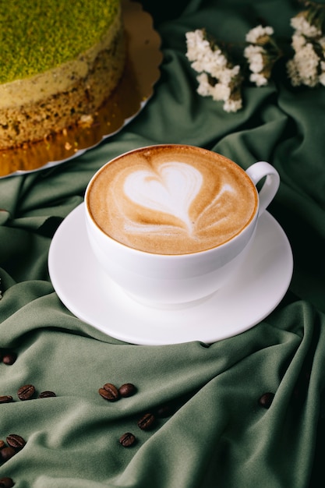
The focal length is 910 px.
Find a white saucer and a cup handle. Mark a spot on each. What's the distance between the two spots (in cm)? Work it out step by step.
White saucer: at (170, 323), depth ~ 55.9 cm
Cup handle: at (267, 184), depth ~ 58.6 cm
Difference across the image ~ 10.7 cm
Depth difference = 58.6 - 55.9 = 2.7 cm
Total distance = sqrt(difference across the image**2 + depth difference**2) = sqrt(10.7**2 + 2.7**2) = 11.0 cm
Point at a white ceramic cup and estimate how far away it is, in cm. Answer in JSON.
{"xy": [177, 268], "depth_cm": 52.5}
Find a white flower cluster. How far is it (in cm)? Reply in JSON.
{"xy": [213, 71], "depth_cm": 72.5}
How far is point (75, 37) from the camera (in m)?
0.699
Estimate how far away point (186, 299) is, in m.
0.554
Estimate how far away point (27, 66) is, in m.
0.671
